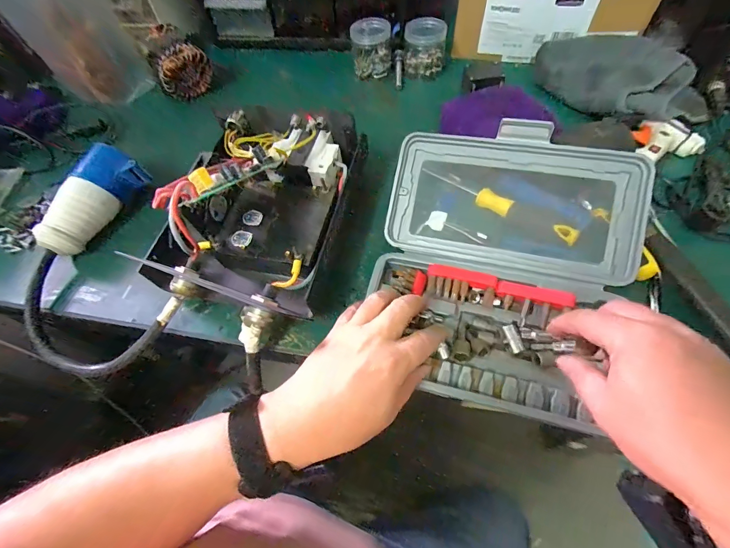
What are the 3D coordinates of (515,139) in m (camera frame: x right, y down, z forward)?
(0.153, -0.136, 0.352)

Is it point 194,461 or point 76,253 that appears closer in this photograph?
point 194,461

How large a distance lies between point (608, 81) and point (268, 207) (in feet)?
1.612

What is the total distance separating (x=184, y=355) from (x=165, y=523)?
169 mm

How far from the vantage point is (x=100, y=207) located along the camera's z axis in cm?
42.4

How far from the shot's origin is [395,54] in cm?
58.4

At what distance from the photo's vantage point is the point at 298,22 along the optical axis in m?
0.612

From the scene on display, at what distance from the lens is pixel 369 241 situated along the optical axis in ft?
1.327

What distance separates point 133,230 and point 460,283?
1.344 feet

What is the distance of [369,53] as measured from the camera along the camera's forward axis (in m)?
0.554

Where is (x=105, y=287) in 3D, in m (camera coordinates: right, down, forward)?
(-0.297, 0.016, 0.399)

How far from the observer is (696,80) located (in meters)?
0.465

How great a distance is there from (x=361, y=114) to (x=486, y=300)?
373mm

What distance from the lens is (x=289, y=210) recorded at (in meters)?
0.370

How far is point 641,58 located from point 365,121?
0.389 metres

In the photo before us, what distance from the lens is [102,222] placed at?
16.98 inches

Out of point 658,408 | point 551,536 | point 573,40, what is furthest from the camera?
point 551,536

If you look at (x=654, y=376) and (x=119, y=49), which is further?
(x=119, y=49)

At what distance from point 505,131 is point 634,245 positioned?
0.162 meters

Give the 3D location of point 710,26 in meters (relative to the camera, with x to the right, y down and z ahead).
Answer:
(0.438, -0.313, 0.442)

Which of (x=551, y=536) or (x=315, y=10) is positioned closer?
(x=315, y=10)

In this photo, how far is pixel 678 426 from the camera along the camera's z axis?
164 millimetres

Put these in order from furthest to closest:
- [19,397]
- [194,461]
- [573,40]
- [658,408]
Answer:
[19,397]
[573,40]
[194,461]
[658,408]
